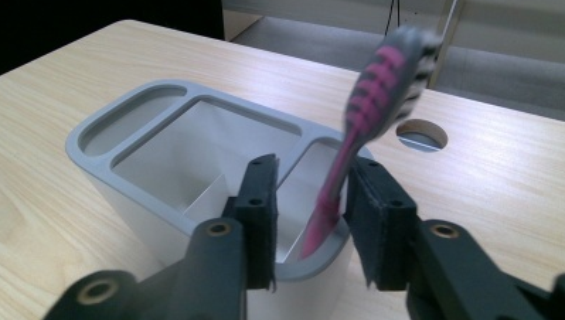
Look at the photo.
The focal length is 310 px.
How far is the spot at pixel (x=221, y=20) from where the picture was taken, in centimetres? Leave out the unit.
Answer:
147.5
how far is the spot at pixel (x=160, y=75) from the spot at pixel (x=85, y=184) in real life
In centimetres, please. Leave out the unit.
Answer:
19.1
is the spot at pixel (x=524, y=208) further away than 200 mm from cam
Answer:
Yes
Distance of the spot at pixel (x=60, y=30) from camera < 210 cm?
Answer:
Yes
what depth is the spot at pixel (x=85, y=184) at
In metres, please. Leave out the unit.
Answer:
0.288
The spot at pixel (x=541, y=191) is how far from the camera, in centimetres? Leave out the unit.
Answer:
25.4
